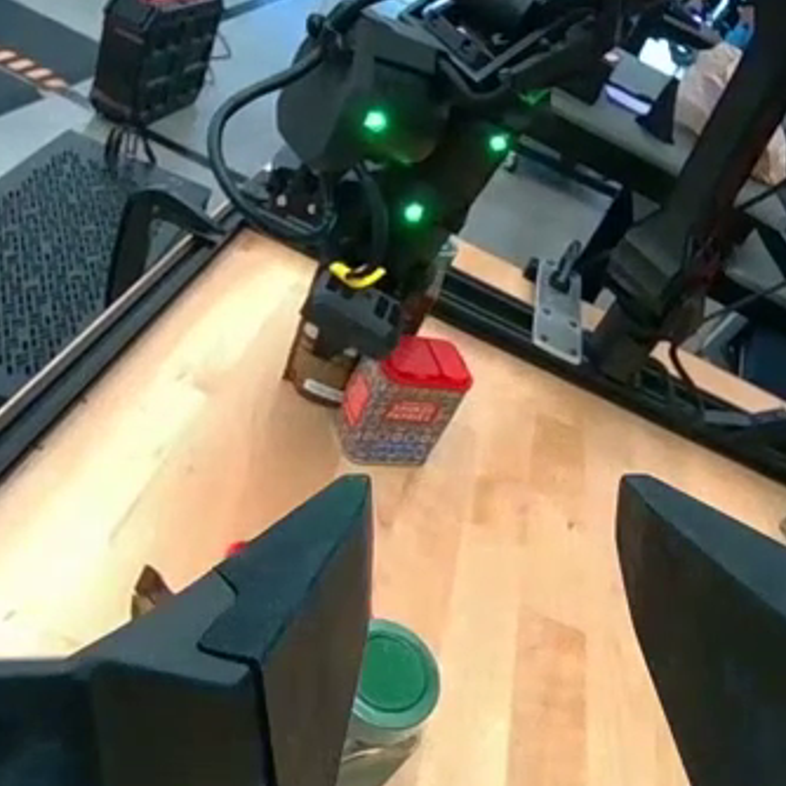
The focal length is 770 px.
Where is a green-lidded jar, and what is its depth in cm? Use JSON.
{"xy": [401, 671], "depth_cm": 28.5}
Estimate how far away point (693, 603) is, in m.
0.09
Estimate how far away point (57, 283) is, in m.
0.94
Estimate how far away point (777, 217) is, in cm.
100.4
